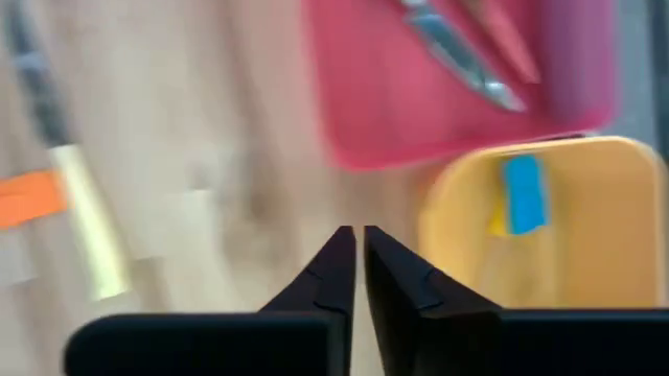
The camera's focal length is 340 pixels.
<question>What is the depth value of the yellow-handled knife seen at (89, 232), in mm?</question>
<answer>Depth: 241 millimetres.</answer>
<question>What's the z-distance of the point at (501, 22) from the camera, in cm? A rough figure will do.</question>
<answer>Around 26 centimetres.</answer>
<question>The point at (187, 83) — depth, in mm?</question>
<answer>244 millimetres, roughly.</answer>
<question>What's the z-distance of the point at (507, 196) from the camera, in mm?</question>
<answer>Roughly 261 millimetres.</answer>
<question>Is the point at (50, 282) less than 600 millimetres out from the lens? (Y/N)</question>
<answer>Y</answer>
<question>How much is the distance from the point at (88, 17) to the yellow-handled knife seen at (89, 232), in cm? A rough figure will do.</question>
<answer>Roughly 15 centimetres.</answer>
